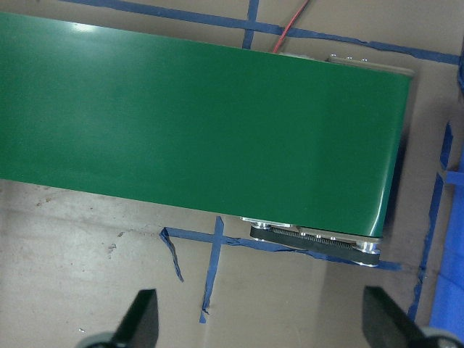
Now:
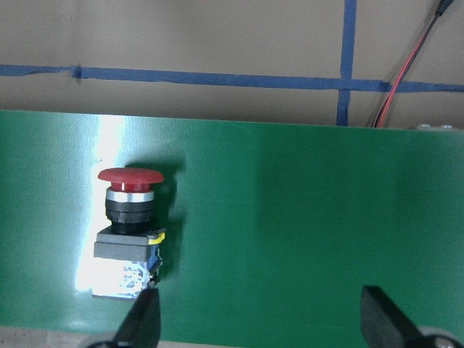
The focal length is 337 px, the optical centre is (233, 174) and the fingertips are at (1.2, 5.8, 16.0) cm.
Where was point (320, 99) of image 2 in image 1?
[229, 35]
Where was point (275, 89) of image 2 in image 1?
[194, 23]
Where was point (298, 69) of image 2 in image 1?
[214, 9]
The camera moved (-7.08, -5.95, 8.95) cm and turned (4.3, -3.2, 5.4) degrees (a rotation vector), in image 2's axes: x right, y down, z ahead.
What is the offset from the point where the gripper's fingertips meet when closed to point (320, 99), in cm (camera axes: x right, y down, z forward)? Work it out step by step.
Match in image 1: (229, 35)
Lens distortion: small
Corrected for the turn = (229, 35) rotated by (-4.3, 3.2, -5.4) degrees = (236, 64)
Shift in x = 236 - 320 = -84 px
Pixels from centre = 236 - 233 = 3 px
Depth = (focal length · move right - pixels from centre · move ahead) / shift = (337 · (-7.08) - 3 · 8.95) / (-84) = (-2385.96 - 26.85) / (-84) = -2412.81 / (-84) = 28.7 cm
Right of the camera = (x - centre x) · depth / focal length = (320 - 233) · 28.7 / 337 = 7.4 cm
Down from the camera = (y - centre y) · depth / focal length = (99 - 174) · 28.7 / 337 = -6.4 cm
From the fingertips = (right, down, depth) - fingertips = (7.4, -6.4, 28.7) - (1.2, 5.8, 16.0) = (6.2, -12.2, 12.7) cm
Between the fingers? no
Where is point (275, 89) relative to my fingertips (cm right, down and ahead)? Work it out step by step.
Match in image 1: (194, 23)
Lens distortion: small
Corrected for the turn = (194, 23) rotated by (-4.3, 3.2, -5.4) degrees = (201, 56)
Shift in x = 201 - 275 = -74 px
Pixels from centre = 201 - 233 = -32 px
Depth = (focal length · move right - pixels from centre · move ahead) / shift = (337 · (-7.08) - (-32) · 8.95) / (-74) = (-2385.96 - (-286.4)) / (-74) = -2099.56 / (-74) = 28.4 cm
Right of the camera = (x - centre x) · depth / focal length = (275 - 233) · 28.4 / 337 = 3.5 cm
Down from the camera = (y - centre y) · depth / focal length = (89 - 174) · 28.4 / 337 = -7.2 cm
From the fingertips = (right, down, depth) - fingertips = (3.5, -7.2, 28.4) - (1.2, 5.8, 16.0) = (2.3, -13.0, 12.4) cm
Between the fingers? no
